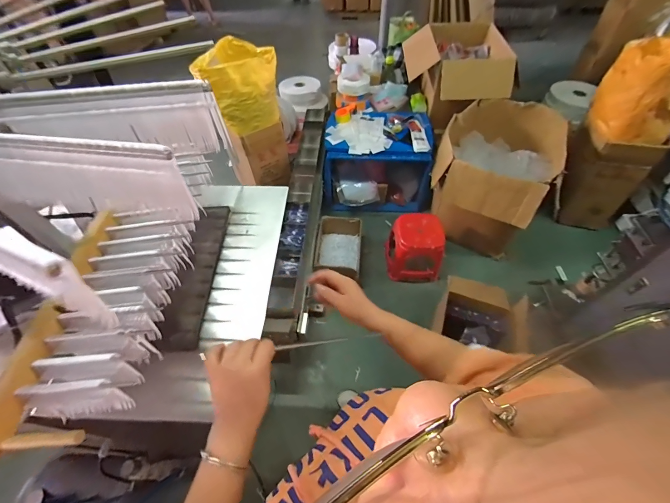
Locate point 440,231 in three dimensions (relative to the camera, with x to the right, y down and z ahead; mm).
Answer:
(537, -103, 1549)

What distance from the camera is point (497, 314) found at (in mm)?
1320

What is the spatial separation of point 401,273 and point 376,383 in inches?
21.98

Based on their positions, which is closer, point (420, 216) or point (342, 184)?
point (420, 216)

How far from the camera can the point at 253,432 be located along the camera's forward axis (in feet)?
1.204

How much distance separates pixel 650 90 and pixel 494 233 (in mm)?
923

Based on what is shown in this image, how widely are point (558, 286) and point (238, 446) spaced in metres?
1.823

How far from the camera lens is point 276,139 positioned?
1.702m

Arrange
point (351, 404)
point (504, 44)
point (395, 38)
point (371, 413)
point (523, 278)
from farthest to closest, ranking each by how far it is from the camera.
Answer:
1. point (395, 38)
2. point (504, 44)
3. point (523, 278)
4. point (351, 404)
5. point (371, 413)

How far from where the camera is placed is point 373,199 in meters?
1.849

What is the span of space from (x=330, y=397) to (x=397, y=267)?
2.335 ft

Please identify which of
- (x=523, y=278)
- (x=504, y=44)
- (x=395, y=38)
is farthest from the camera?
(x=395, y=38)

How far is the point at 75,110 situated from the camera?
30.1 centimetres

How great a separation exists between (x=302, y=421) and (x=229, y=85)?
153.3cm

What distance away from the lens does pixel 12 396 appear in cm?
31.4

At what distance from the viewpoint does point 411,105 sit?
2.046 m

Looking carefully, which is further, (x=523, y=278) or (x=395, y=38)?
(x=395, y=38)

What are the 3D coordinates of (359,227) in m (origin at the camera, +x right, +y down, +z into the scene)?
(0.138, -0.138, 1.734)

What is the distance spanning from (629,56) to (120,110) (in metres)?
2.032

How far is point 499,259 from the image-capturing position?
1759 mm

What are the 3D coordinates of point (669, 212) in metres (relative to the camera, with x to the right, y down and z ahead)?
(1.127, -0.131, 1.024)

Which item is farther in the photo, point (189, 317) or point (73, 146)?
point (189, 317)

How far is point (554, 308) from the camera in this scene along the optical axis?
1.465m
